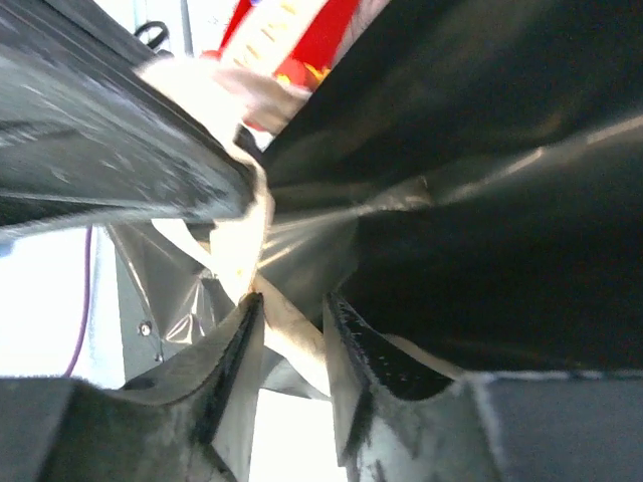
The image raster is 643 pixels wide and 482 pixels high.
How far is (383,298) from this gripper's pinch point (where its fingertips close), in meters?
0.071

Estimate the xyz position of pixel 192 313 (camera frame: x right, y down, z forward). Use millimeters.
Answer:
(-98, 55, 322)

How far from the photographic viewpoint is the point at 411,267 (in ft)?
0.667

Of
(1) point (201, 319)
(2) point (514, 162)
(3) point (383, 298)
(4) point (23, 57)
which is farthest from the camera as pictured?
(1) point (201, 319)

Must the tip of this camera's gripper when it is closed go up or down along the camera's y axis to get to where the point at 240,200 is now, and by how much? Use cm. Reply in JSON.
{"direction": "up", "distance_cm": 2.8}

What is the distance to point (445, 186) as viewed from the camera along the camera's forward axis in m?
0.195

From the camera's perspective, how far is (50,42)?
70 millimetres

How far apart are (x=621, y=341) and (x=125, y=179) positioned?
0.538ft

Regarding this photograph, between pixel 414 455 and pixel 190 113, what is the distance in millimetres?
68

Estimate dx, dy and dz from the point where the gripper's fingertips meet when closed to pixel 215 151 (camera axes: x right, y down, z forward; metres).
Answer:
(-0.010, -0.037, -0.068)

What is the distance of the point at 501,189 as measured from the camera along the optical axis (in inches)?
7.25

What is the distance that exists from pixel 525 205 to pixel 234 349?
138 millimetres

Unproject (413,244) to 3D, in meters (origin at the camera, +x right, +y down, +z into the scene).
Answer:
(0.042, 0.002, 0.204)

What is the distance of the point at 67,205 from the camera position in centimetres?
9.4

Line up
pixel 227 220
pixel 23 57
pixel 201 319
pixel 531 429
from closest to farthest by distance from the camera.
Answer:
pixel 531 429 → pixel 23 57 → pixel 227 220 → pixel 201 319

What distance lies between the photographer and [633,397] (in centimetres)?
3.4

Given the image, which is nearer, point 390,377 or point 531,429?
point 531,429

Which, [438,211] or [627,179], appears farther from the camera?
[438,211]

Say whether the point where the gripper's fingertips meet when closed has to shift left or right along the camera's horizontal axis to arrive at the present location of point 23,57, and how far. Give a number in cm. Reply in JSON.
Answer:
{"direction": "left", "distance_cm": 3.7}

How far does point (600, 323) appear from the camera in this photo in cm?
15.9

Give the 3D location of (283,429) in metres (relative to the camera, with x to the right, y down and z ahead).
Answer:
(-0.024, 0.119, 0.272)

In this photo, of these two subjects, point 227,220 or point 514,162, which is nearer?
point 227,220

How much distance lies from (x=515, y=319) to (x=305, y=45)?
6.82 inches

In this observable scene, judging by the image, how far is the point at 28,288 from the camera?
0.502 metres

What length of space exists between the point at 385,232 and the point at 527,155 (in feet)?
0.227

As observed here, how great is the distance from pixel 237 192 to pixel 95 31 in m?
0.038

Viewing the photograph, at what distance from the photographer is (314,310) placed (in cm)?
22.3
